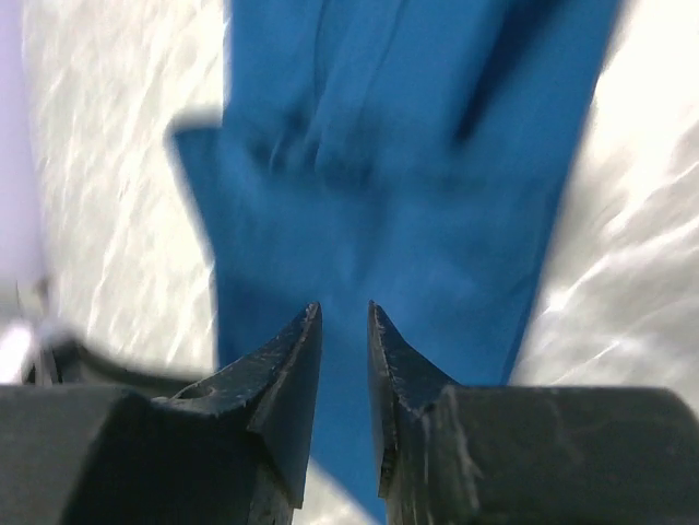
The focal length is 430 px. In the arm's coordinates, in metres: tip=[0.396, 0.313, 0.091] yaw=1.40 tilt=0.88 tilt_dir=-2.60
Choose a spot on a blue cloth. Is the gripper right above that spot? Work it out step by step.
Blue cloth: at (384, 164)
Going straight down, the gripper lands at: (438, 272)
Offset right in the picture ≈ -0.030 m
Offset up in the picture ≈ 0.048 m
Picture right, in the arm's axes = (cos(yaw), sin(yaw)) = (cos(1.40), sin(1.40)) = (0.170, 0.985)
Picture up, in the arm's axes = (-sin(yaw), cos(yaw)) = (-0.985, 0.170)
Move = offset right · picture right + offset up · picture up = -0.030 · (0.170, 0.985) + 0.048 · (-0.985, 0.170) = (-0.052, -0.021) m
Goal = tip + move = (0.396, 0.313) + (-0.052, -0.021) = (0.344, 0.292) m
Distance to move = √((-0.052)² + (-0.021)²) = 0.056 m
Lined up (within 0.02 m)? 0.056 ≥ 0.02, so no
